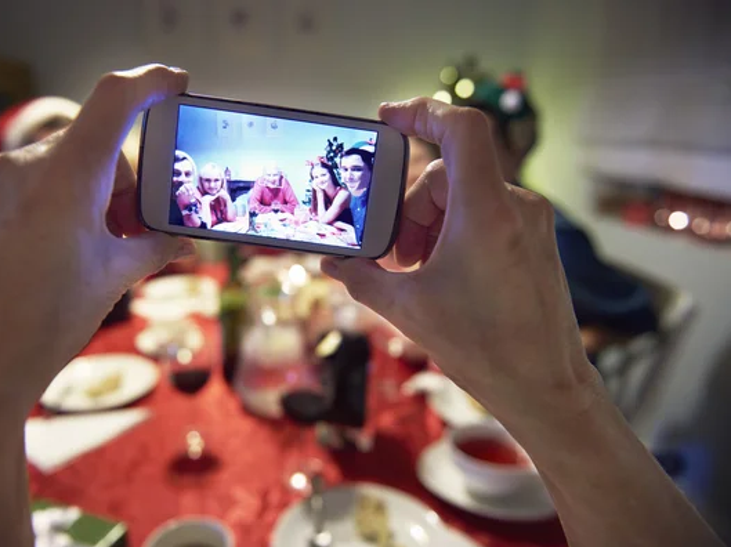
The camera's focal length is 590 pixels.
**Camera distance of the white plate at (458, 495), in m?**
The camera is 0.724 meters from the white plate at (458, 495).

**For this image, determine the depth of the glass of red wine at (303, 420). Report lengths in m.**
0.820 meters or so.

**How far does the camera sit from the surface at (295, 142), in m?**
It's about 0.558 meters away.

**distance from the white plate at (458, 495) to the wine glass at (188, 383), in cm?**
Around 40.3 centimeters.

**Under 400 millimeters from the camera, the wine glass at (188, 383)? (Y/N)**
N.

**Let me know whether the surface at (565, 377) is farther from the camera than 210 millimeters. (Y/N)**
Y.

